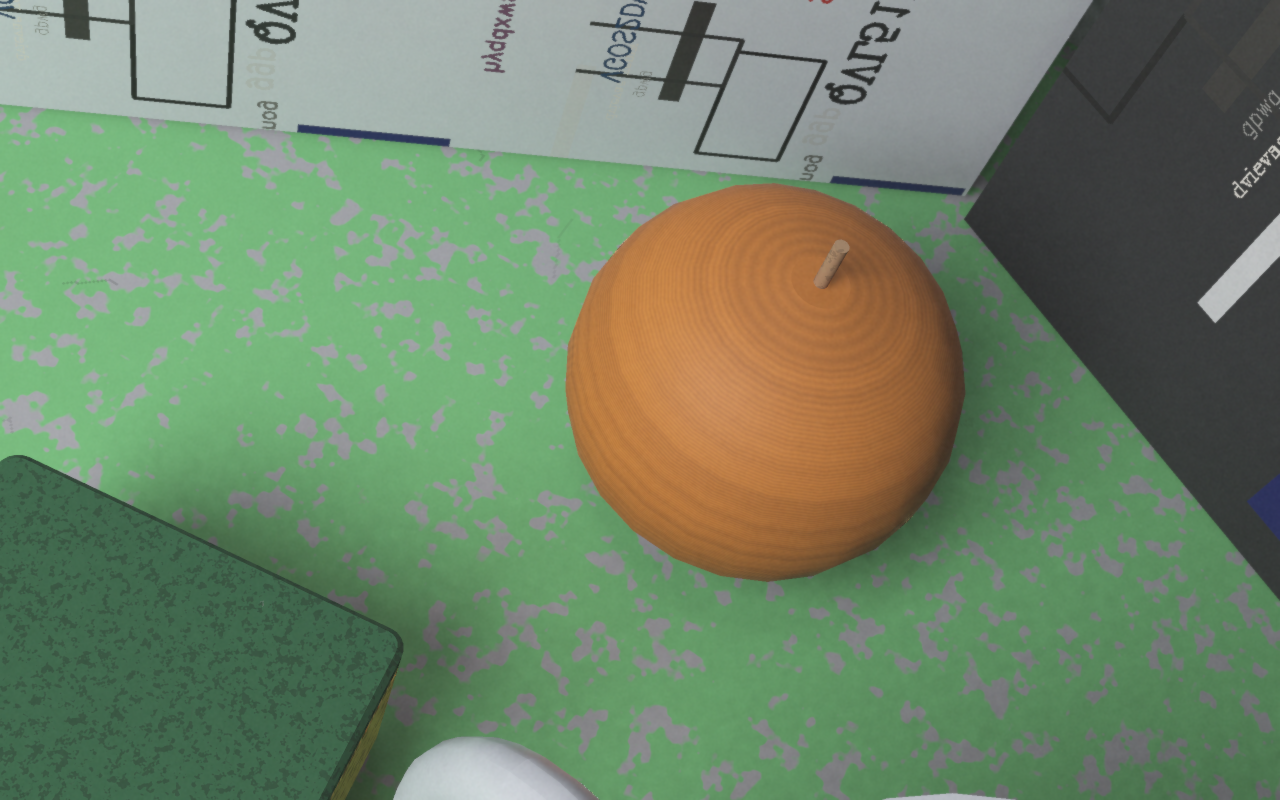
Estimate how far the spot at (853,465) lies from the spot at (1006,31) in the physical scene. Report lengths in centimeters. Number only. 10.5
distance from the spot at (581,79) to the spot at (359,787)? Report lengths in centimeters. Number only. 14.0
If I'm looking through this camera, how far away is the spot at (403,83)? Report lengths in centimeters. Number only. 33.5
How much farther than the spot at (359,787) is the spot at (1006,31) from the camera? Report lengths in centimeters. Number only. 4.7
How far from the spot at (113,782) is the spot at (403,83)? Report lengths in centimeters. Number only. 15.1
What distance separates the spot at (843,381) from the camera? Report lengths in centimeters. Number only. 27.3
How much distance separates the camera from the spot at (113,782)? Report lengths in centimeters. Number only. 23.8
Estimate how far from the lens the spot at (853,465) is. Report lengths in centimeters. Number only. 27.5
